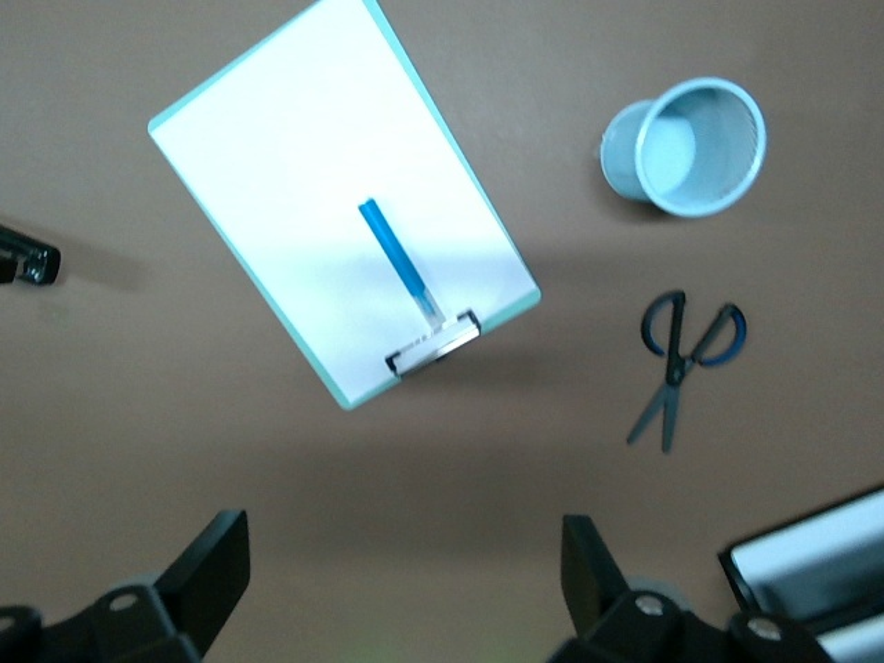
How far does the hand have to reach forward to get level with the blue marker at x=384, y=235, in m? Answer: 0.317 m
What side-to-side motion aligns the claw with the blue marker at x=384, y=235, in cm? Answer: left: 3.9 cm
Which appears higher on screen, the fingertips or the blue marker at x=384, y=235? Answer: the blue marker at x=384, y=235
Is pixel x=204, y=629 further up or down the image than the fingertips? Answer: down
